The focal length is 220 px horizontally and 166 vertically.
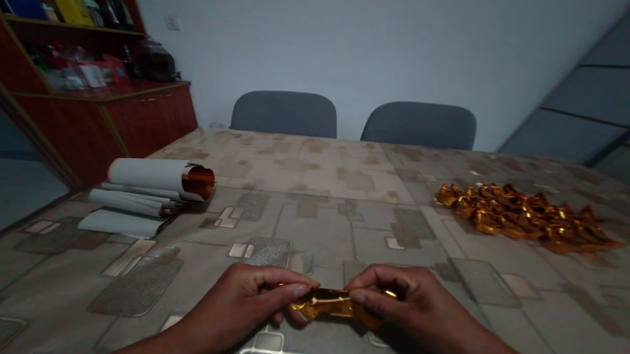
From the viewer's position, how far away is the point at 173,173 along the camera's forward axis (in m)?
0.324

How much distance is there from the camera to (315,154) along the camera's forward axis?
659 millimetres

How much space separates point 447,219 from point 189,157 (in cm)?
61.6

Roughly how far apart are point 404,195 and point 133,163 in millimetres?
518

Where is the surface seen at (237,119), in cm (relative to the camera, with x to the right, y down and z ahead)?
(-29.7, -29.3, 81.2)

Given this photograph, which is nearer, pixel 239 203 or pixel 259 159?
pixel 239 203

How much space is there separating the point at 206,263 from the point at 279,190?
21.8 cm

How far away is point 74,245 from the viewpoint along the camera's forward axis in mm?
300

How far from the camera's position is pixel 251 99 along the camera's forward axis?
2.538 feet

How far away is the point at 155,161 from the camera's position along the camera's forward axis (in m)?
0.325

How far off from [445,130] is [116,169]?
931 millimetres

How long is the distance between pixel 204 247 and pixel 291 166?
1.050ft

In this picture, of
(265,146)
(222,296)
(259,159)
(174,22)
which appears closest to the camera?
(222,296)

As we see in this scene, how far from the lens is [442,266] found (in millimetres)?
347

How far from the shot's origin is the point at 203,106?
1592 millimetres

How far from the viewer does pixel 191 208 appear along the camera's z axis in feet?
1.214

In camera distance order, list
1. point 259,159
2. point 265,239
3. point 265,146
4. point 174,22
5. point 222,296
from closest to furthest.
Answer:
1. point 222,296
2. point 265,239
3. point 259,159
4. point 265,146
5. point 174,22

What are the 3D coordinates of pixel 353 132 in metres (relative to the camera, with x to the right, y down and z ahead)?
(0.257, -0.397, 1.480)

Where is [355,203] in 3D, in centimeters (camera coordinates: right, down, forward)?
(8.0, 6.9, 45.9)

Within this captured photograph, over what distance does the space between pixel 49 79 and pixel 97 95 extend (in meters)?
0.196

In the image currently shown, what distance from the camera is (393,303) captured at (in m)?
0.215

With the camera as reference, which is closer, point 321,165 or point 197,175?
point 197,175

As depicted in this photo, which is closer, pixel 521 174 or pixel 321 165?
pixel 321 165
